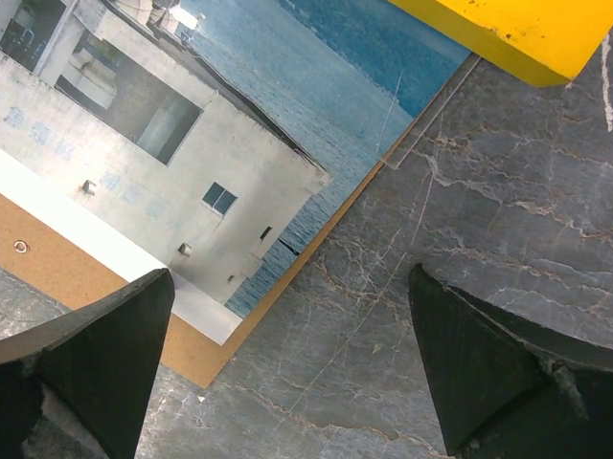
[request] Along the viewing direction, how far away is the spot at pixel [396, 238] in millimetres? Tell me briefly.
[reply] 151 millimeters, roughly.
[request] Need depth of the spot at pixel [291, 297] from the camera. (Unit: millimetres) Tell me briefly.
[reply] About 158 millimeters from the camera.
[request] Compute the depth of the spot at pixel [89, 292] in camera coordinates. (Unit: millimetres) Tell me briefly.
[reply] Roughly 153 millimeters.
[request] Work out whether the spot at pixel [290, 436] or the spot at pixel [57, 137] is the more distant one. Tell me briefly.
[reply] The spot at pixel [290, 436].
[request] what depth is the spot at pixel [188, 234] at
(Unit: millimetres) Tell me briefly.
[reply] Maybe 145 millimeters.
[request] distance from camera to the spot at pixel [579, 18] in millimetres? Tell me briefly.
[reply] It's 104 millimeters away.
